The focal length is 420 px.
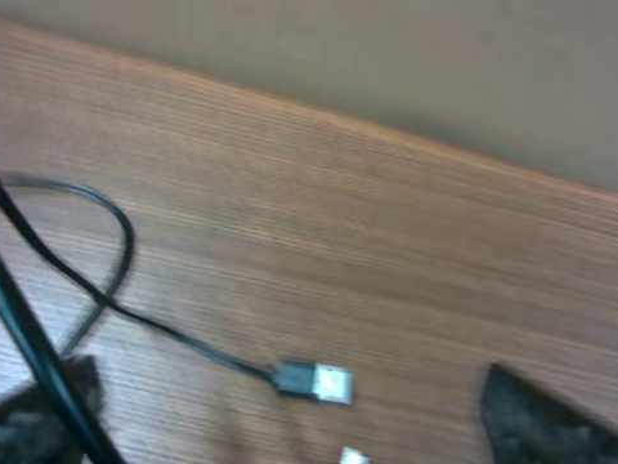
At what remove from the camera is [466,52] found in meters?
0.21

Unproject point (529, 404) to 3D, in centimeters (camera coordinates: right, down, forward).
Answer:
(4.0, 3.1, 7.6)

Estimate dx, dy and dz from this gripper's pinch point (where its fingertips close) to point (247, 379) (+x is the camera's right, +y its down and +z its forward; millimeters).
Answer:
(-21, 27, 76)

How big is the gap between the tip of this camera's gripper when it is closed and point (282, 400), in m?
0.08

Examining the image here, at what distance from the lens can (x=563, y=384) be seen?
0.625 ft

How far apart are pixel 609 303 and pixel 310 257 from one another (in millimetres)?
154

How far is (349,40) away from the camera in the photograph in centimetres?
21.4

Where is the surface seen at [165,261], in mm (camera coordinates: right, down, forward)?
(-66, 13, 190)

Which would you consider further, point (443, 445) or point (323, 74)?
point (323, 74)

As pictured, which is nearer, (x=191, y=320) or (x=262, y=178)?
(x=191, y=320)

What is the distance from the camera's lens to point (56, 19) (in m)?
0.24

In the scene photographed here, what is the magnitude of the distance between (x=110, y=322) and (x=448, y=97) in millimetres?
204

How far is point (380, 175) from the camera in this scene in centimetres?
23.1

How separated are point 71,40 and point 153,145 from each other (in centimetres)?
9.5

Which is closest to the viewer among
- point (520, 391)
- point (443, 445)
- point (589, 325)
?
point (520, 391)

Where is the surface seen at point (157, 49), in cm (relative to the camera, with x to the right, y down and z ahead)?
(-8.9, -10.7, 24.2)

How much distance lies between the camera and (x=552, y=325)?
0.20 m

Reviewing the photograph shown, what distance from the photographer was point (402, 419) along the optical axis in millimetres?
173

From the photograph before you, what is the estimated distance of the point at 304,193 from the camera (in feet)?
0.72

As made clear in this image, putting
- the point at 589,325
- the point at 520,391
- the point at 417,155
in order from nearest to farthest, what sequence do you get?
the point at 520,391
the point at 589,325
the point at 417,155

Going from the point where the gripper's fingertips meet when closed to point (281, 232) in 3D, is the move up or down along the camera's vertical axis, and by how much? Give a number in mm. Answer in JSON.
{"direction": "up", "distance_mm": 34}

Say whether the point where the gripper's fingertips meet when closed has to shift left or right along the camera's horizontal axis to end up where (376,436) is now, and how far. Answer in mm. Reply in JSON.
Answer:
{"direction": "right", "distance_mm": 31}

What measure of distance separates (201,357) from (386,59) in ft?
0.56

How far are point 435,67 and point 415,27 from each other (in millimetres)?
25

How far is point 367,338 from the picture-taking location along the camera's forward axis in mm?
187

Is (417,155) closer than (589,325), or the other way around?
(589,325)

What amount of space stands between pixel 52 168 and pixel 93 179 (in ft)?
0.07
